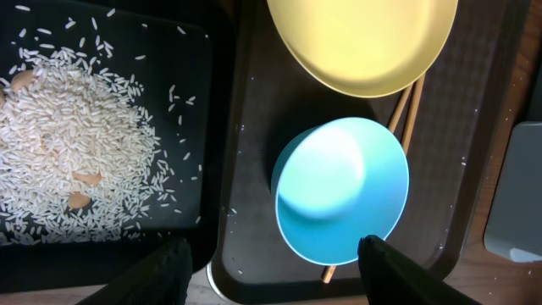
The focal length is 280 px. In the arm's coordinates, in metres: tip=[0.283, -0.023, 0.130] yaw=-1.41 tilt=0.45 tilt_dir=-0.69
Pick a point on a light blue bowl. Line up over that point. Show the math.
Light blue bowl: at (340, 179)
Going straight down, the gripper lands at: (218, 173)
Error right in the image ≈ 0.117 m
Error up in the image ≈ -0.018 m
Image right, in the arm's axes = (cos(yaw), sin(yaw)) = (cos(-1.41), sin(-1.41)) = (0.160, -0.987)
Image up, in the arm's axes = (-sin(yaw), cos(yaw)) = (0.987, 0.160)
Move = error right × image right + error up × image up = 0.117 × (0.160, -0.987) + (-0.018) × (0.987, 0.160) = (0.001, -0.118) m
New position = tip + move = (0.283, -0.023) + (0.001, -0.118) = (0.284, -0.141) m
Length of the move = √(0.001² + (-0.118)²) = 0.118 m
Lined up already (within 0.02 m)? 0.118 ≥ 0.02, so no
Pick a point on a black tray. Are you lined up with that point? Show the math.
Black tray: at (189, 62)
Going straight down, the gripper lands at: (218, 173)
Error right in the image ≈ -0.016 m
Error up in the image ≈ 0.082 m
Image right, in the arm's axes = (cos(yaw), sin(yaw)) = (cos(-1.41), sin(-1.41)) = (0.160, -0.987)
Image up, in the arm's axes = (-sin(yaw), cos(yaw)) = (0.987, 0.160)
Move = error right × image right + error up × image up = -0.016 × (0.160, -0.987) + 0.082 × (0.987, 0.160) = (0.078, 0.029) m
New position = tip + move = (0.283, -0.023) + (0.078, 0.029) = (0.361, 0.006) m
Length of the move = √(0.078² + 0.029²) = 0.083 m
Lined up (within 0.02 m)? 0.083 ≥ 0.02, so no
